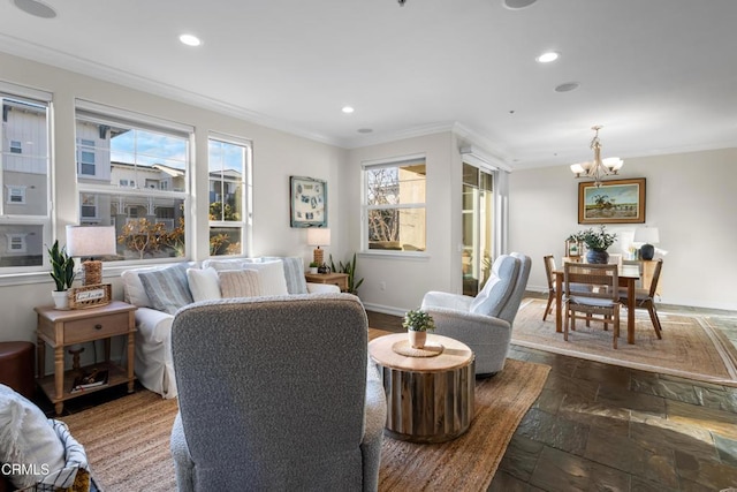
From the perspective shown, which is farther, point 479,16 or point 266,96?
point 266,96

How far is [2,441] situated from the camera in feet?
3.64

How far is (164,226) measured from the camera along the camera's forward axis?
3.64 meters

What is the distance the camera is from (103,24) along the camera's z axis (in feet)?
7.95

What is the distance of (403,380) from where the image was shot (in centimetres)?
202

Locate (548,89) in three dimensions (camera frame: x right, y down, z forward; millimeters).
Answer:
(1773, -1541, 3502)

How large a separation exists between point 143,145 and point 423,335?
10.5 feet

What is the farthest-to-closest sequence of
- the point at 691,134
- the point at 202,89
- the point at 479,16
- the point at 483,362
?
the point at 691,134, the point at 202,89, the point at 483,362, the point at 479,16

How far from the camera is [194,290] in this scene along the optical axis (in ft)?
10.3

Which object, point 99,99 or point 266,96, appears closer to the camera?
point 99,99

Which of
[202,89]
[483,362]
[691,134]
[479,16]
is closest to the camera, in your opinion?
[479,16]

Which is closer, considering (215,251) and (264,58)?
(264,58)

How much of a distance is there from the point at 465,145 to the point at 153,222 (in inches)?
152

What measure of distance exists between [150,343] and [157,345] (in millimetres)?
93

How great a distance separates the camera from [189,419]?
41.6 inches

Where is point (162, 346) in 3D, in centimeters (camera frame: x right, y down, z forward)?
(-150, 73, 261)

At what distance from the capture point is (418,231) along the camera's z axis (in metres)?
5.01

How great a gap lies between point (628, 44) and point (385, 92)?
6.57 feet

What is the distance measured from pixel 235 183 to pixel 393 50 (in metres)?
2.46

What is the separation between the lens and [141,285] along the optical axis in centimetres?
303

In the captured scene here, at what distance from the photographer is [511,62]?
2.95m

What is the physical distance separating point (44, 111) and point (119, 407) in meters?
2.40

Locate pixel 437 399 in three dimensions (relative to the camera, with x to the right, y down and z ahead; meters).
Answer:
(0.39, 0.86, 2.01)
